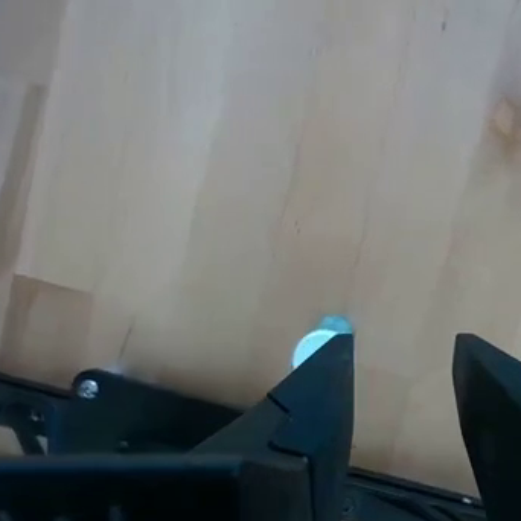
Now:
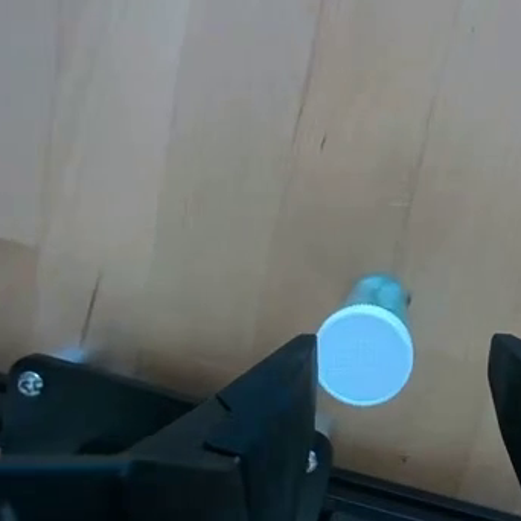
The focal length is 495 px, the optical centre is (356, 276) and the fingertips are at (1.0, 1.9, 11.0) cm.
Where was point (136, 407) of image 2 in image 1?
[164, 405]
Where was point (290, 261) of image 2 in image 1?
[273, 302]
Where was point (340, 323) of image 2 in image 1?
[311, 341]
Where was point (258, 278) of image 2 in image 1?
[249, 313]
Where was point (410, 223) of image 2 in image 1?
[355, 280]
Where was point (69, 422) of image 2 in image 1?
[114, 420]
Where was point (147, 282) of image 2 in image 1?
[170, 316]
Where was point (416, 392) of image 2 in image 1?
[358, 395]
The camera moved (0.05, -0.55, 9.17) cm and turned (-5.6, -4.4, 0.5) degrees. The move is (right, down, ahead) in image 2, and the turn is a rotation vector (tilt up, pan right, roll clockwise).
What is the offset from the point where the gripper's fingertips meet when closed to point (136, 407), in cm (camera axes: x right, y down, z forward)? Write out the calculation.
Same point in image 1: (164, 405)
Lens distortion: small
Without the rotation = (164, 405) rotated by (5.6, 4.4, -0.5) degrees = (211, 353)
Disparity in x = 211 - 136 = 75 px
Pixels from centre = 211 - 356 = -145 px
Depth = (focal length · move right - pixels from centre · move ahead) / disparity = (495 · 0.05 - (-145) · 9.17) / 75 = (24.75 - (-1329.65)) / 75 = 1354.4 / 75 = 18.1 cm
Right of the camera = (x - centre x) · depth / focal length = (136 - 356) · 18.1 / 495 = -8.0 cm
Down from the camera = (y - centre y) · depth / focal length = (407 - 276) · 18.1 / 495 = 4.8 cm
From the fingertips = (right, down, depth) - fingertips = (-8.0, 4.8, 18.1) - (1.0, 1.9, 11.0) = (-9.0, 2.9, 7.1) cm
Between the fingers? no
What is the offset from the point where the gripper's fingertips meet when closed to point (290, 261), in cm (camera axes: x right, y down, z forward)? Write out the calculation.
Same point in image 1: (273, 302)
Lens distortion: small
Without the rotation = (273, 302) rotated by (5.6, 4.4, -0.5) degrees = (312, 254)
Disparity in x = 312 - 290 = 22 px
Pixels from centre = 312 - 356 = -44 px
Depth = (focal length · move right - pixels from centre · move ahead) / disparity = (495 · 0.05 - (-44) · 9.17) / 22 = (24.75 - (-403.48)) / 22 = 428.23 / 22 = 19.5 cm
Right of the camera = (x - centre x) · depth / focal length = (290 - 356) · 19.5 / 495 = -2.6 cm
Down from the camera = (y - centre y) · depth / focal length = (261 - 276) · 19.5 / 495 = -0.6 cm
From the fingertips = (right, down, depth) - fingertips = (-2.6, -0.6, 19.5) - (1.0, 1.9, 11.0) = (-3.6, -2.5, 8.5) cm
Between the fingers? no
